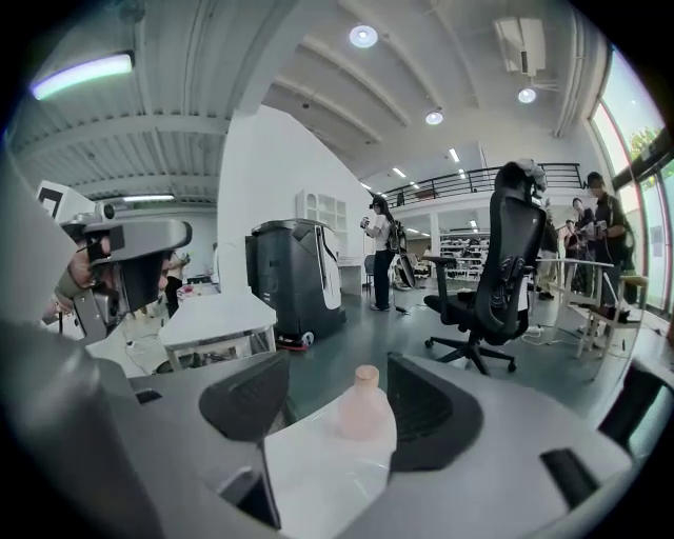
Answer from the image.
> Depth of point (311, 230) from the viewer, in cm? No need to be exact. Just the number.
129
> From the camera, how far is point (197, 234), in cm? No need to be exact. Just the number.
322
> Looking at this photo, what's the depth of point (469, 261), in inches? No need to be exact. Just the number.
198
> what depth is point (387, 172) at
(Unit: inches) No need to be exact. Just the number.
258
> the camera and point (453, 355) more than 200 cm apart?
no
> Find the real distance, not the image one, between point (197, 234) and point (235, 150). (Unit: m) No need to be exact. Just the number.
3.34
